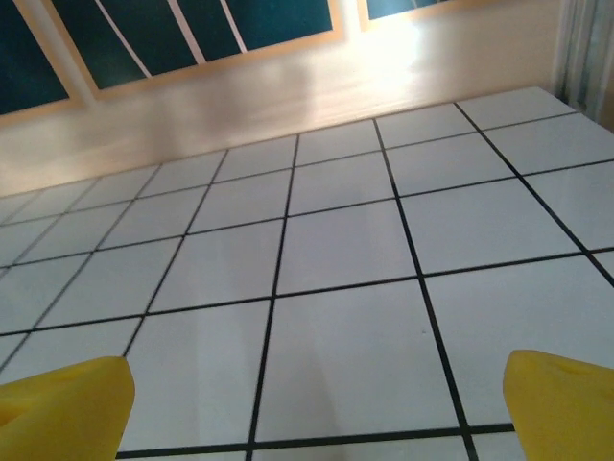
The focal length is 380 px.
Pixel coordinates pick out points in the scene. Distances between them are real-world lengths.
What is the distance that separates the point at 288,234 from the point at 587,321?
0.21m

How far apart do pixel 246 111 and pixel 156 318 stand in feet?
1.04

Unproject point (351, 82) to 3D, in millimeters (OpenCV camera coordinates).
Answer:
(56, -189, 470)

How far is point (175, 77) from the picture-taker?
475mm

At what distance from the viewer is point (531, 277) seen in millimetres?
225

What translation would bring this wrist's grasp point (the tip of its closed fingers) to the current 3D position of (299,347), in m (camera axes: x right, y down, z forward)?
(-0.006, 0.032, 0.131)

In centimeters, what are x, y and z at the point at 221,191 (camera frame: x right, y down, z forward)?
(-9.4, -4.7, 41.8)

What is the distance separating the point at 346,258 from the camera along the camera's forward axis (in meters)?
0.28

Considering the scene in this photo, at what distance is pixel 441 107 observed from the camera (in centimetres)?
46.6

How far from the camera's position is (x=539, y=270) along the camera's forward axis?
228 millimetres

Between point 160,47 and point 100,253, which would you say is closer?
point 100,253

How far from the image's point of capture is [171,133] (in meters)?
0.52

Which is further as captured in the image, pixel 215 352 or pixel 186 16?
pixel 186 16

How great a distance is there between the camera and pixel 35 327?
11.77 inches

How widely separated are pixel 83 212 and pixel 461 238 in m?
0.43

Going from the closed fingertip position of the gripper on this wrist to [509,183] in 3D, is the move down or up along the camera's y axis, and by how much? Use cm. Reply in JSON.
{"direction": "up", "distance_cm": 7.5}

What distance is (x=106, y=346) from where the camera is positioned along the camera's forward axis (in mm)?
263

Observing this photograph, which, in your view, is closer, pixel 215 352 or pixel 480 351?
pixel 480 351

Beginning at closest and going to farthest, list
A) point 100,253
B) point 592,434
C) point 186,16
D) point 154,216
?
1. point 592,434
2. point 100,253
3. point 154,216
4. point 186,16

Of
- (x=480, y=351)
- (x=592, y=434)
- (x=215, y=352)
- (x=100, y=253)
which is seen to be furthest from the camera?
(x=100, y=253)

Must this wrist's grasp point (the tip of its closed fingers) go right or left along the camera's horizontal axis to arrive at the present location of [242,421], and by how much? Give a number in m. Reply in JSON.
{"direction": "left", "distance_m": 0.035}

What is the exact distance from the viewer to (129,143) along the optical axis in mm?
528

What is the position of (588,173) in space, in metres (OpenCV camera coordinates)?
(0.220, -0.048, 0.292)

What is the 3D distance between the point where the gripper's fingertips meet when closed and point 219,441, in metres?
0.13

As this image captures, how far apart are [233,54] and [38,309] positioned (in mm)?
344

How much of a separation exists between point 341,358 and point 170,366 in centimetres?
10.8

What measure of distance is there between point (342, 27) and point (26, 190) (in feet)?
1.72
